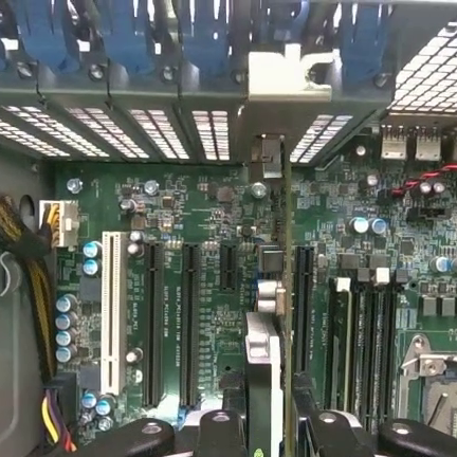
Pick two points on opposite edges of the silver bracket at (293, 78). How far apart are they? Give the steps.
Real size ≈ 1.5 cm
Edge pixels: (293, 43), (293, 101)
Size in pixels = 101 − 43 = 58 px
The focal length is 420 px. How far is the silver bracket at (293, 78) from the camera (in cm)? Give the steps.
Distance = focal length × real size / size in pixels = 420 × 1.5 / 58 = 10.9 cm
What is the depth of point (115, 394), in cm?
21.7
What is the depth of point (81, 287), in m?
0.22
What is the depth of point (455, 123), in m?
0.20
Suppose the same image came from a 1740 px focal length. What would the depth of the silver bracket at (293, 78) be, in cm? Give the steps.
Distance = focal length × real size / size in pixels = 1740 × 1.5 / 58 = 45.0 cm
